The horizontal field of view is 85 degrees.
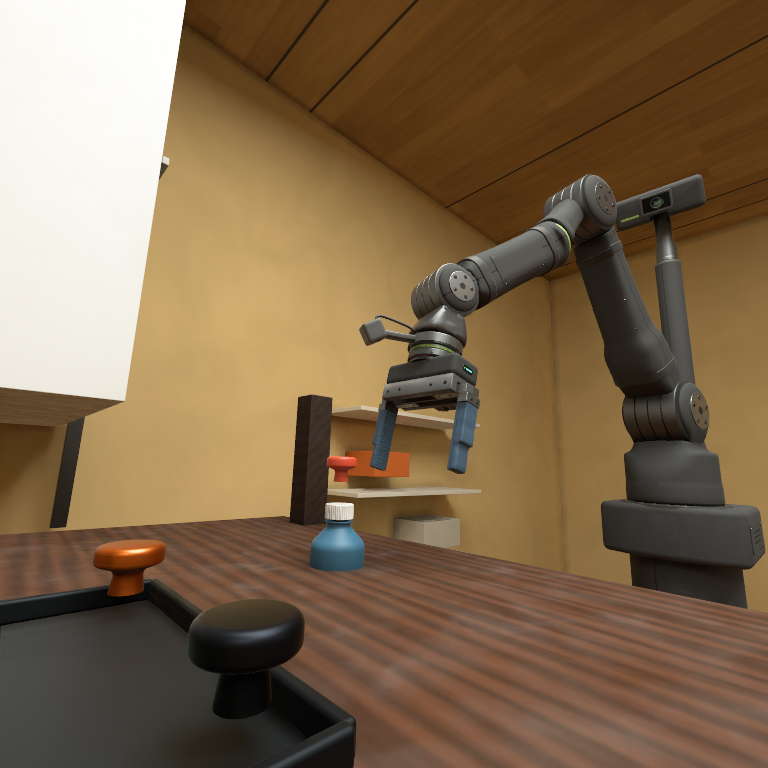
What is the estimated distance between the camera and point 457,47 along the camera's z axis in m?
1.723

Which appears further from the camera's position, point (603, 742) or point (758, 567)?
point (758, 567)

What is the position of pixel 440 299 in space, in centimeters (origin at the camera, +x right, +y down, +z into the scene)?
(7.0, -10.5, 51.5)

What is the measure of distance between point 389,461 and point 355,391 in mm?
398

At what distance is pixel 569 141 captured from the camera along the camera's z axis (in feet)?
7.206

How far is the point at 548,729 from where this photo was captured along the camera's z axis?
6.93 inches

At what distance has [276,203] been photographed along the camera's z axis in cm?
185.7

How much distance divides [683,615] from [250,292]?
5.553ft

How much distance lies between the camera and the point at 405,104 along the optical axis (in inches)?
78.77

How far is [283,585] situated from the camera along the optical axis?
0.374 metres

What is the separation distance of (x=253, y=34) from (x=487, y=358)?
2.159m

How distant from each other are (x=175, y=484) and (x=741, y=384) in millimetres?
3338

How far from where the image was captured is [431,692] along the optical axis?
20.2 centimetres

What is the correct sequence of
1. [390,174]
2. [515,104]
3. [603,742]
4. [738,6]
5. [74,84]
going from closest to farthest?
[603,742], [74,84], [738,6], [515,104], [390,174]

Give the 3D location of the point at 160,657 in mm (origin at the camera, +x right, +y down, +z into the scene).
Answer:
(-100, 122, 185)

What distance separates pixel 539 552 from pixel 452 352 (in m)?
3.086

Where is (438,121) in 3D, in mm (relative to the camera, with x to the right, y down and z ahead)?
(275, -1325, 2093)

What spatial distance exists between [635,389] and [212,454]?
135.7 centimetres

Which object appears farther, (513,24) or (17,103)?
(513,24)

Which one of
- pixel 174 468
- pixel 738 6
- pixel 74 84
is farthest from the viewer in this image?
pixel 738 6

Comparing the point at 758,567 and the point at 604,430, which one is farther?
the point at 604,430

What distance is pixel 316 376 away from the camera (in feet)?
6.206

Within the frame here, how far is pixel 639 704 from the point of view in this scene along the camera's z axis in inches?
7.76
